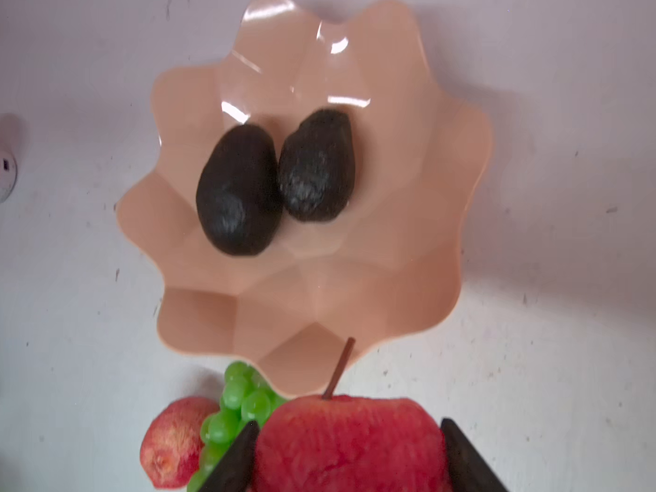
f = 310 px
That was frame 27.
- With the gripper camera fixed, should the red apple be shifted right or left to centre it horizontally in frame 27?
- Right
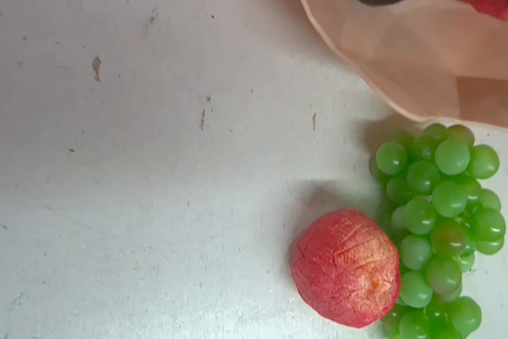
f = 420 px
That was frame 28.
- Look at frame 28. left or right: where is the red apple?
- Right
